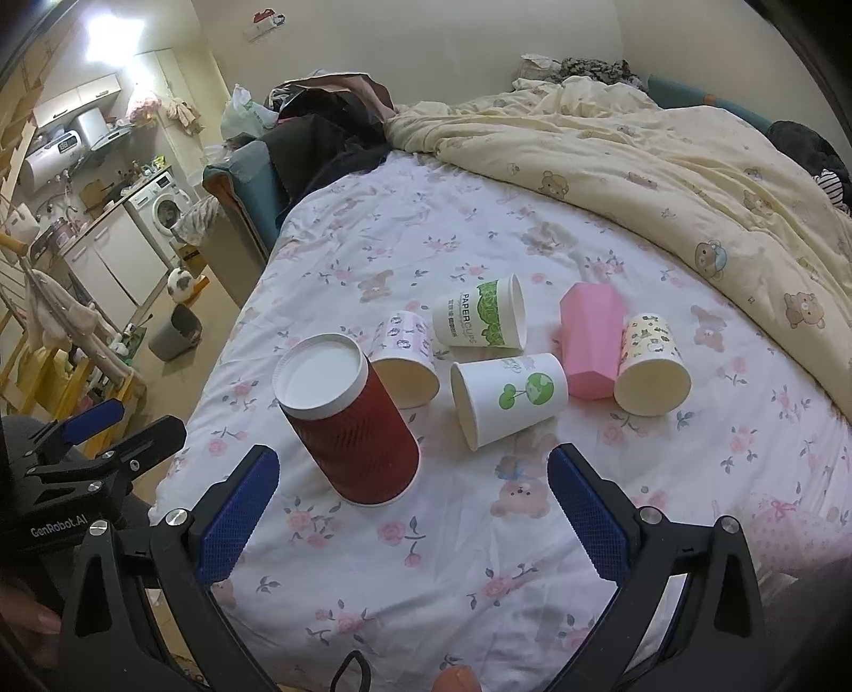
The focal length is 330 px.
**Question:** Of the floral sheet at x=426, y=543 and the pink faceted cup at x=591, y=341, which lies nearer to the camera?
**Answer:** The floral sheet.

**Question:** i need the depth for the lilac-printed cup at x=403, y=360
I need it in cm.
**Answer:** Roughly 26.3 centimetres.

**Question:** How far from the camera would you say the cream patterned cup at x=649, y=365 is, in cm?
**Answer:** Close to 20.4 centimetres.

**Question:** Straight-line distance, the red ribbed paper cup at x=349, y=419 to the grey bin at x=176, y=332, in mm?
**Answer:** I'd say 1479 millimetres.

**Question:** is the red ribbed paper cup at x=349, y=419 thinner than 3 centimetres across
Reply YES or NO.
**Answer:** NO

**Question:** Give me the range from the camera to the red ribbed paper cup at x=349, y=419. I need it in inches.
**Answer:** Around 7.0 inches.

